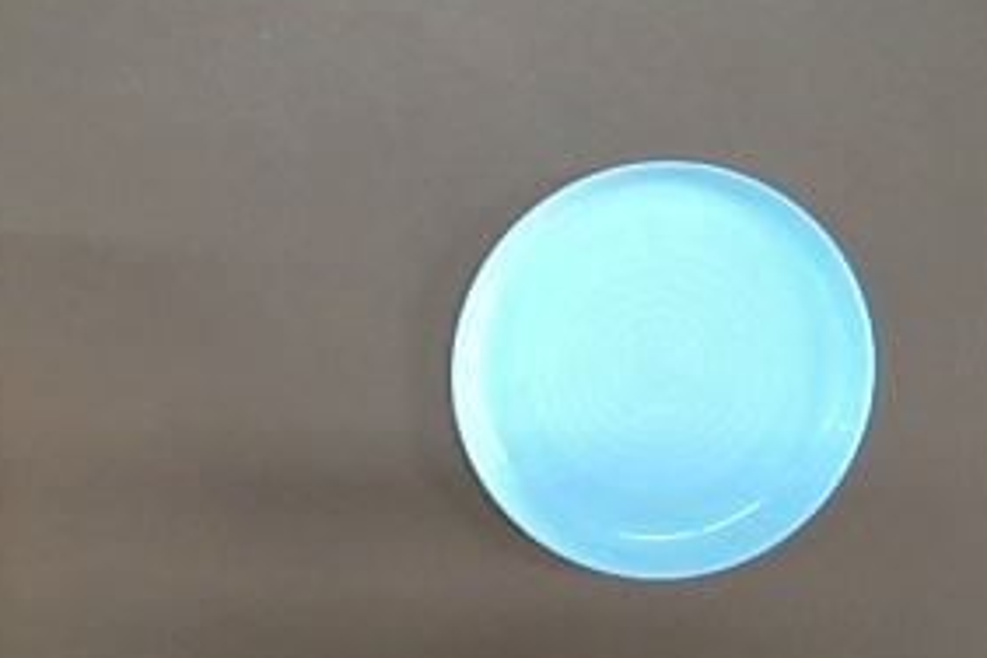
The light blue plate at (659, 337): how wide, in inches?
7.3 inches
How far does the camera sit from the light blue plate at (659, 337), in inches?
23.7 inches
